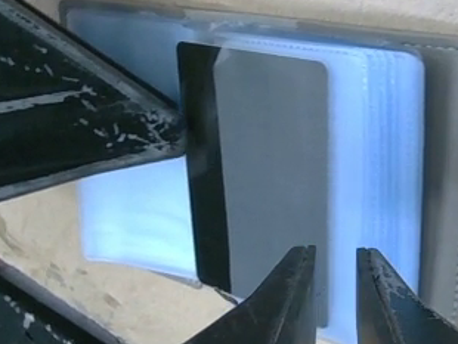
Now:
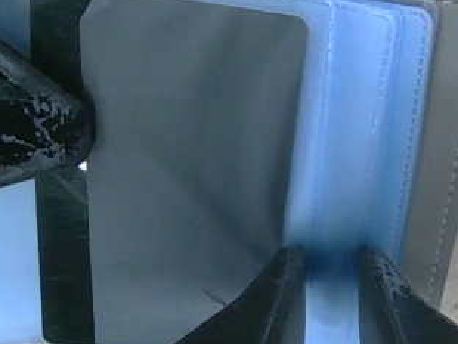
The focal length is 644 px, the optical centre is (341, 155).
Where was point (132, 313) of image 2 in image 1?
[233, 260]
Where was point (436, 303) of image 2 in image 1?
[448, 284]
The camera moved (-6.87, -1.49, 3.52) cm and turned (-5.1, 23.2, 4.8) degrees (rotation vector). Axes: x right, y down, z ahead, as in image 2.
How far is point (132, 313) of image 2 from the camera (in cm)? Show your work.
Same point in image 1: (233, 260)
Lens distortion: small
Without the rotation = (233, 260) rotated by (5.1, -23.2, -4.8) degrees = (-60, 236)
Shift in x = -60 − 132 = -192 px
Pixels from centre = -60 − 341 = -401 px
Depth = (focal length × move right − pixels from centre × move ahead) ÷ shift = (644 × (-6.87) − (-401) × 3.52) ÷ (-192) = (-4424.28 − (-1411.52)) ÷ (-192) = -3012.76 ÷ (-192) = 15.7 cm
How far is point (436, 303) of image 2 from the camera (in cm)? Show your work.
Same point in image 1: (448, 284)
Lens distortion: small
Without the rotation = (448, 284) rotated by (5.1, -23.2, -4.8) degrees = (192, 228)
Shift in x = 192 − 436 = -244 px
Pixels from centre = 192 − 341 = -149 px
Depth = (focal length × move right − pixels from centre × move ahead) ÷ shift = (644 × (-6.87) − (-149) × 3.52) ÷ (-244) = (-4424.28 − (-524.48)) ÷ (-244) = -3899.8 ÷ (-244) = 16.0 cm
